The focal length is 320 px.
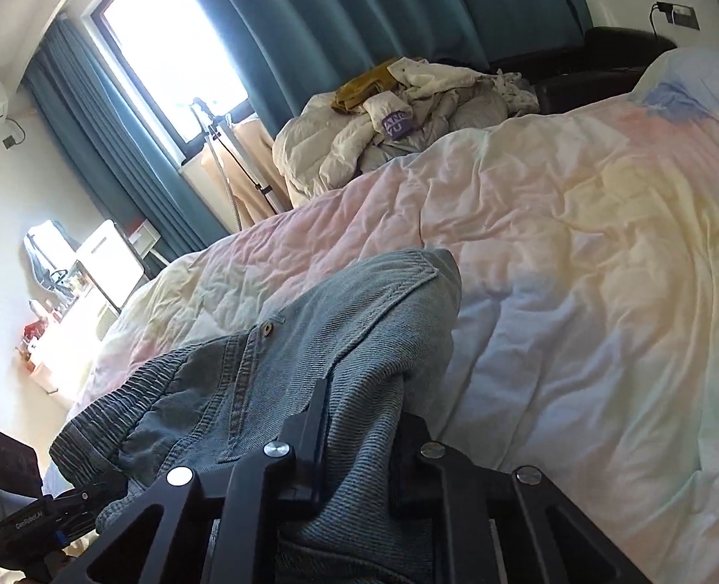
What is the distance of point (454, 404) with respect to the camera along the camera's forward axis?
0.25 m

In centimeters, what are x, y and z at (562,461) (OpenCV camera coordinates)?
(14.8, 12.0, 17.4)

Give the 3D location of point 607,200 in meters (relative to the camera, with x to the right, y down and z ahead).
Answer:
(0.311, -0.117, 0.302)

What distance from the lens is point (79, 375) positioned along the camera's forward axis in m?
0.98

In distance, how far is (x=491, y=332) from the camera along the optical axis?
0.28 meters

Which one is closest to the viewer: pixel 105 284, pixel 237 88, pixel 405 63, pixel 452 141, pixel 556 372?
pixel 556 372

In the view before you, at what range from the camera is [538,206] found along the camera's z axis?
14.08 inches

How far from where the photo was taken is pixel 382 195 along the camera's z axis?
50.2cm

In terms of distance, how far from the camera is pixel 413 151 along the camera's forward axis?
3.030 ft

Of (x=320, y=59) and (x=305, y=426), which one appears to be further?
(x=320, y=59)

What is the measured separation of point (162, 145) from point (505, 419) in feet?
6.72

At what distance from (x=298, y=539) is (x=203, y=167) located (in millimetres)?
1755

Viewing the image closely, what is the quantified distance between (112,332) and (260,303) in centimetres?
55.4

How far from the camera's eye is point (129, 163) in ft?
4.71

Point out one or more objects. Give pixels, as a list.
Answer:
- teal curtains (344, 20)

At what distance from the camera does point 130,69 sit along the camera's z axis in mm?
1198

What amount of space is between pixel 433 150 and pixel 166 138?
1762 mm

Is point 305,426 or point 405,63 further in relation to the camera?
point 405,63
